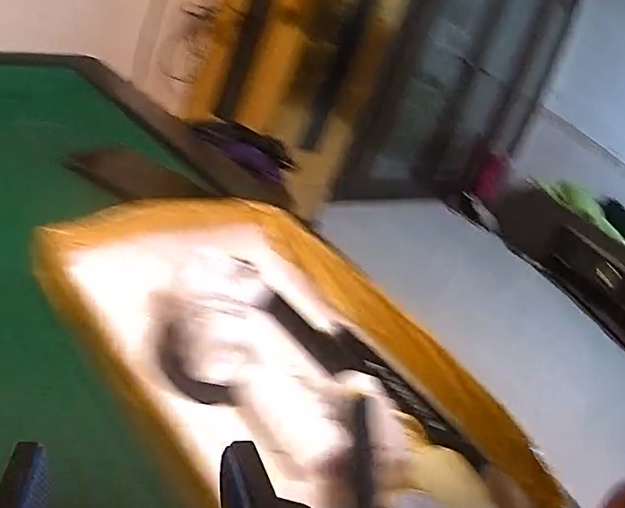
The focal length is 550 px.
Operator: Report the depth value at the spot at x=136, y=448. Answer in a sentence.
Robot: The camera's distance to the spot at x=136, y=448 comes out to 9.5 inches.
Operator: Report the depth value at the spot at x=221, y=26. Answer in a sentence.
Robot: The camera's distance to the spot at x=221, y=26 comes out to 65.3 inches.
Operator: Report the depth value at the spot at x=21, y=351. Answer in a sentence.
Robot: The camera's distance to the spot at x=21, y=351 comes out to 10.1 inches.
Operator: Report the depth value at the spot at x=473, y=64. Answer in a sentence.
Robot: The camera's distance to the spot at x=473, y=64 comes out to 127.7 inches.
Operator: Report the depth value at the spot at x=95, y=503. Answer in a sentence.
Robot: The camera's distance to the spot at x=95, y=503 comes out to 8.2 inches.
Operator: Report the depth value at the spot at x=238, y=109. Answer in a sentence.
Robot: The camera's distance to the spot at x=238, y=109 comes out to 66.0 inches.
